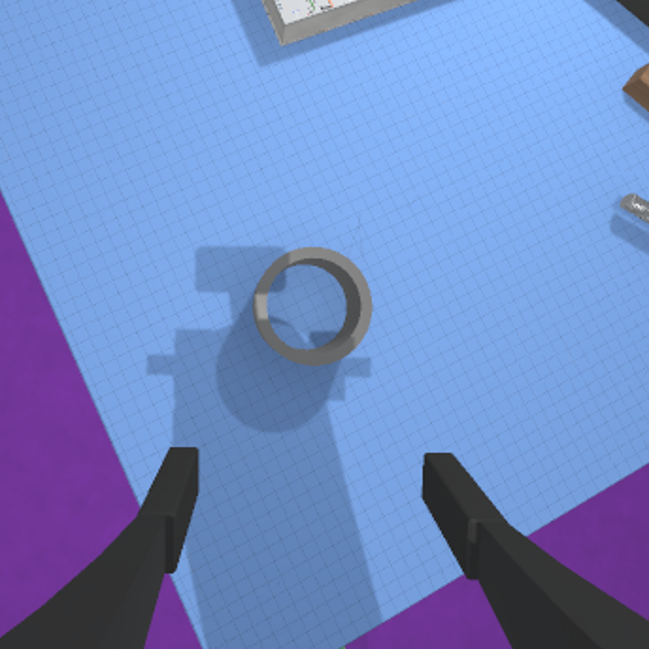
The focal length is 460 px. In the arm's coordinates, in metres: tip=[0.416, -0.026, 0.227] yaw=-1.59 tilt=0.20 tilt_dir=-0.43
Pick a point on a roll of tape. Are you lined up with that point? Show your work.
Roll of tape: pixel (353, 300)
Going straight down, the gripper lands at: (254, 360)
Offset right in the image ~ 0.081 m
Offset up in the image ~ 0.053 m
Image right, in the arm's axes = (cos(yaw), sin(yaw)) = (cos(-1.59), sin(-1.59)) = (-0.019, -1.000)
Image up, in the arm's axes = (-sin(yaw), cos(yaw)) = (1.000, -0.019)
Move = offset right * image right + offset up * image up = 0.081 * (-0.019, -1.000) + 0.053 * (1.000, -0.019) = (0.051, -0.082) m
New position = tip + move = (0.416, -0.026) + (0.051, -0.082) = (0.467, -0.108) m
Length of the move = sqrt(0.051**2 + (-0.082)**2) = 0.097 m
Lined up (within 0.02 m)? 0.097 >= 0.02, so no
